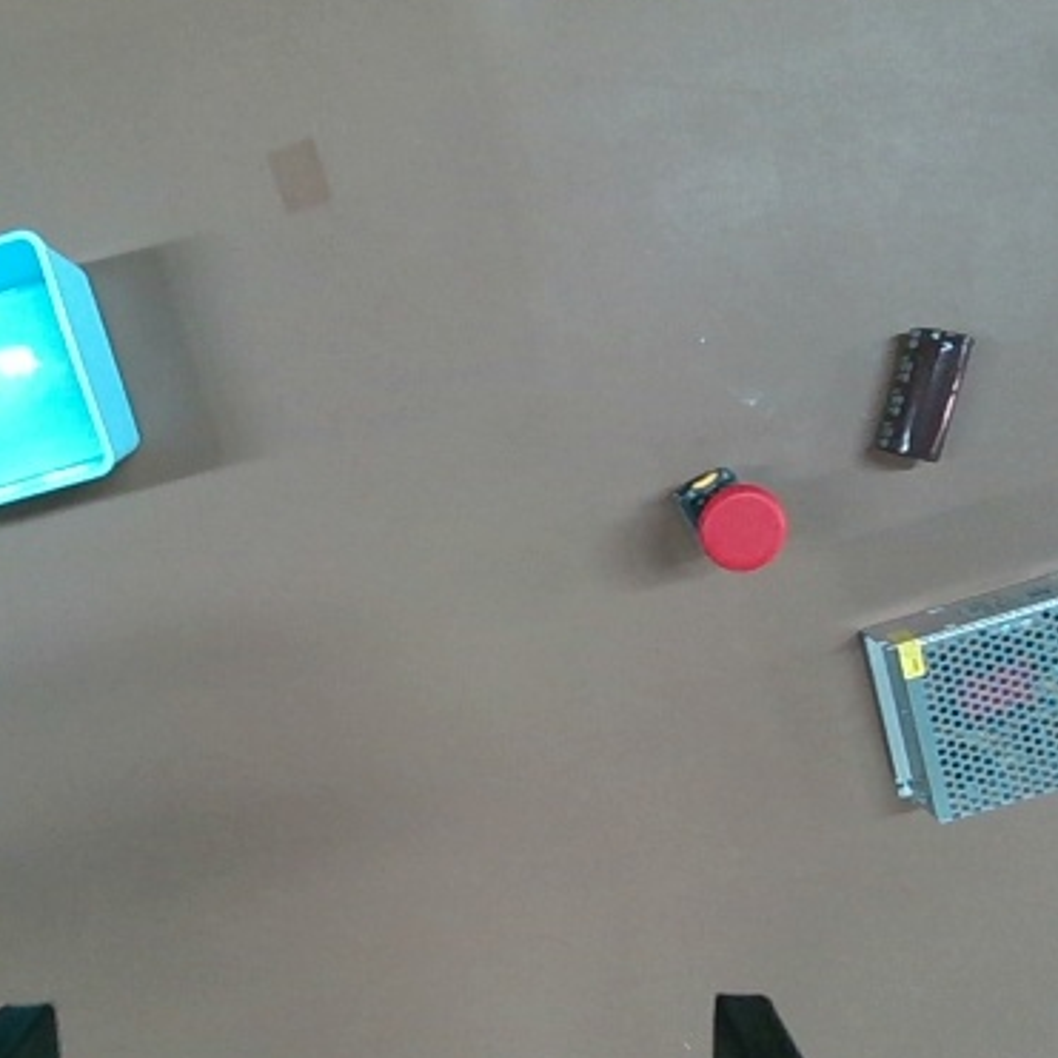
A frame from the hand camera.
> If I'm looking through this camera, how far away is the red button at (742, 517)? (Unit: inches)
19.1 inches
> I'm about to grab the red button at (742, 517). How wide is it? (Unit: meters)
0.039 meters
